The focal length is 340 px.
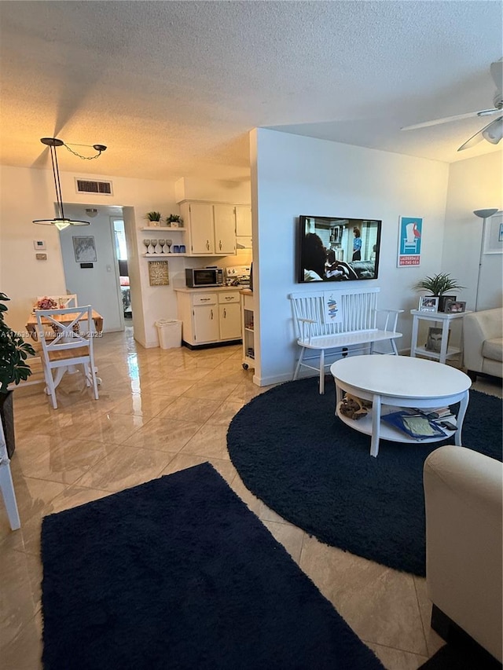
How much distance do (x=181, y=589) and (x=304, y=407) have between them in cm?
186

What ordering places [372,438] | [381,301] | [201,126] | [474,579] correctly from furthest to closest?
[381,301]
[201,126]
[372,438]
[474,579]

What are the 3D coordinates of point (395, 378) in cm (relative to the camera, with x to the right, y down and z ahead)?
(100, 30, 235)

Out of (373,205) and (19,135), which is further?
(373,205)

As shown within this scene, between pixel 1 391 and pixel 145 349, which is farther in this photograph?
pixel 145 349

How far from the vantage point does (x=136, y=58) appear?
2.04m

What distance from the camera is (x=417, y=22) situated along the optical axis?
5.87ft

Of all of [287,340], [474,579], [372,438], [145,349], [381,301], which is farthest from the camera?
[145,349]

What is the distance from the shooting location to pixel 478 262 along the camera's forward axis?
14.2 feet

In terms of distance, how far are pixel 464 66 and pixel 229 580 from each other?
328 centimetres

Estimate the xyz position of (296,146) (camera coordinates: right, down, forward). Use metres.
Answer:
(0.46, -1.90, 3.42)

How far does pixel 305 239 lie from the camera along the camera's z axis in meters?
3.55

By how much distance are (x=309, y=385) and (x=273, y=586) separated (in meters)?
2.30

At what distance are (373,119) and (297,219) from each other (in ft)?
3.53

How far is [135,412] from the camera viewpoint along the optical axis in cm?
306

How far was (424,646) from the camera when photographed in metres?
1.17

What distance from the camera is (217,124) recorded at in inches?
120

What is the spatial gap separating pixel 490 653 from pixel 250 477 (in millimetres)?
1286

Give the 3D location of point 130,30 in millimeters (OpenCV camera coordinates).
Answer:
(-634, -1602, 1784)

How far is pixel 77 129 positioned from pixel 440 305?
164 inches

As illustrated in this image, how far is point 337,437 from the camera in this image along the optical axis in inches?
98.3

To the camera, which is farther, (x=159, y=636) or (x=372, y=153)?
(x=372, y=153)

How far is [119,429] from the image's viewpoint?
2750mm
